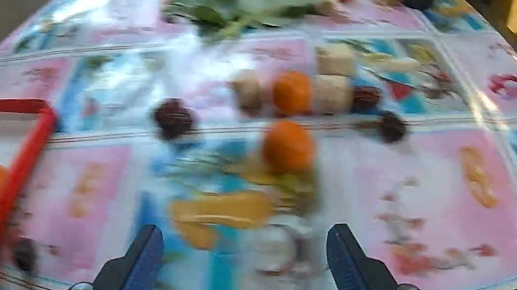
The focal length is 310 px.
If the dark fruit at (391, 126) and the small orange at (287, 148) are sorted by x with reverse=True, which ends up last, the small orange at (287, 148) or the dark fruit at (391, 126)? the small orange
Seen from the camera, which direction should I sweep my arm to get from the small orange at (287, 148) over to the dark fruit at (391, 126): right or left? right
